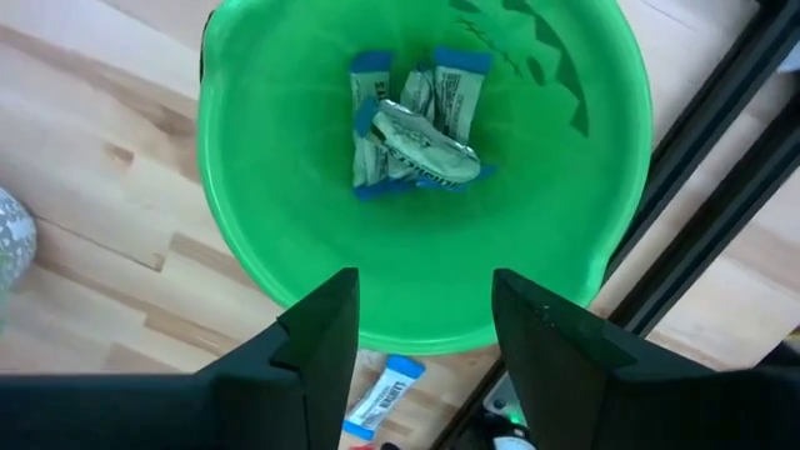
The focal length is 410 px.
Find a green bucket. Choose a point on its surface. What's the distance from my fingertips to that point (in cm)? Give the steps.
Where the fingertips would meet: at (437, 292), depth ≈ 10.9 cm
Green bucket: at (538, 220), depth ≈ 20.0 cm
Forward = object depth − fingertip depth = 20.0 − 10.9 = 9.1 cm
Right of the fingertips ≈ 5.8 cm
Down from the fingertips ≈ -2.0 cm
Total distance = √(forward² + right² + down²) = √(9.1² + 5.8² + (-2.0)²) = 11.0 cm
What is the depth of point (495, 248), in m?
0.212
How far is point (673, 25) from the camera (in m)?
0.246
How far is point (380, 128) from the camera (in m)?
0.231
